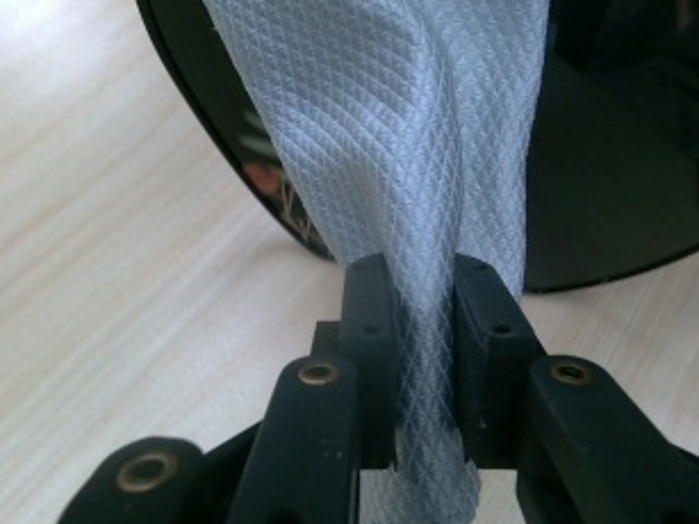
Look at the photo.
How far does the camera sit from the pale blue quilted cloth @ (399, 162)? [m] 0.095
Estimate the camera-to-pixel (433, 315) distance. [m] 0.094
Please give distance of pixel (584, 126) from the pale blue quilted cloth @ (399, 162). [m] 0.083
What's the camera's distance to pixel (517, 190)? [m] 0.115
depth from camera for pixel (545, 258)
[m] 0.199
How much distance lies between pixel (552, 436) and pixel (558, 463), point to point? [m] 0.003
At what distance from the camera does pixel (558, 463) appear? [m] 0.060
